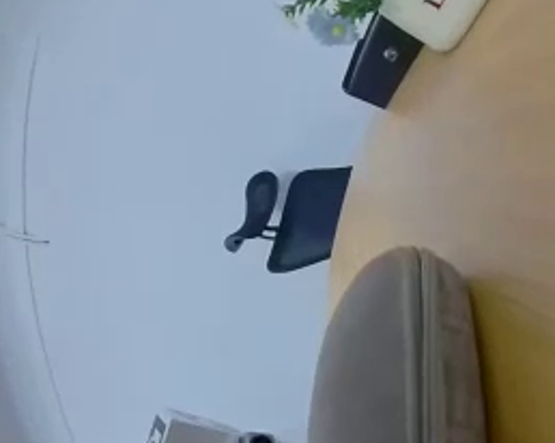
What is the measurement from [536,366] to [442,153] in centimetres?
18.8

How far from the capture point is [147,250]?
1579 millimetres

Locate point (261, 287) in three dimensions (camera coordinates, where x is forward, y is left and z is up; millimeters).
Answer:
(1551, 82, -298)

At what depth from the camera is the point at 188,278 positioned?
1587mm

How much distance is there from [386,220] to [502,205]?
0.206 metres

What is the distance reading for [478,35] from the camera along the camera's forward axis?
0.755 feet

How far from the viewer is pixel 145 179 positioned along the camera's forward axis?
1.492 m

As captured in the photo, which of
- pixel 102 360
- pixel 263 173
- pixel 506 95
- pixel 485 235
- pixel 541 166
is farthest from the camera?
pixel 102 360

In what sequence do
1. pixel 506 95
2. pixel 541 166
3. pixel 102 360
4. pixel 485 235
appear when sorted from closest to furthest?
pixel 541 166 < pixel 485 235 < pixel 506 95 < pixel 102 360

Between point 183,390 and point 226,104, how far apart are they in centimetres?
149.0

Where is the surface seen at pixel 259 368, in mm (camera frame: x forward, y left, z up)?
(1688, 134, -772)

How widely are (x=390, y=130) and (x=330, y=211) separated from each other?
73.4cm

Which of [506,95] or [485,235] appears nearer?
[485,235]

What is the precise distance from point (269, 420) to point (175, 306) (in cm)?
89.9

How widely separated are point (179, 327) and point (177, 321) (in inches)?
1.55

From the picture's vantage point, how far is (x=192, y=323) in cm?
165.4

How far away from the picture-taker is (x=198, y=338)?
1.674 metres

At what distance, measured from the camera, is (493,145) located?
0.156 meters

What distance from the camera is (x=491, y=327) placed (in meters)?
0.110

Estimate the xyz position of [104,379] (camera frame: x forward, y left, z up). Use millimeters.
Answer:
(1855, 1099, -851)

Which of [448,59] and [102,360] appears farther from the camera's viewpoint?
[102,360]

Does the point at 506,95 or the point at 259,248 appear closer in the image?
the point at 506,95

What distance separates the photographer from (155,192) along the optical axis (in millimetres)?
1500
